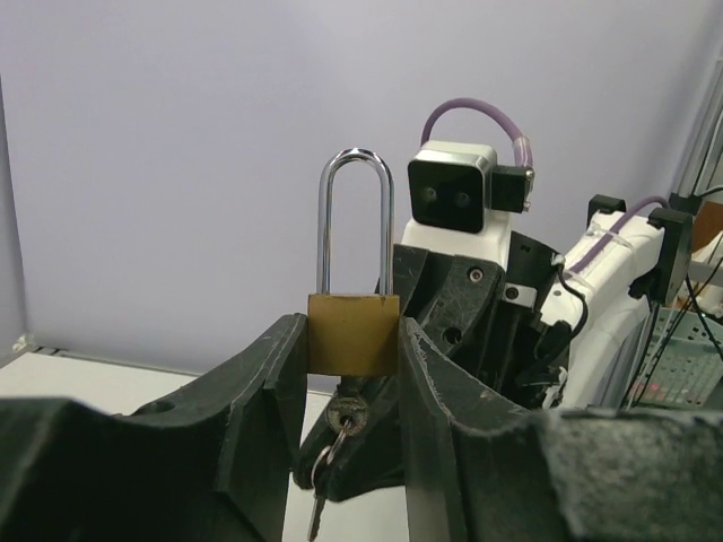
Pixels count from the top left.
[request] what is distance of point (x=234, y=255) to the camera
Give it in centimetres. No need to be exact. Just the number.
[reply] 74
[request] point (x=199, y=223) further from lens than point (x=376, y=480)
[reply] yes
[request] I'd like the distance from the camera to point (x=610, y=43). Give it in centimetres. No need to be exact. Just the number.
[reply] 59
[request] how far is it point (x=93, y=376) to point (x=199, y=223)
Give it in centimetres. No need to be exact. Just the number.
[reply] 30
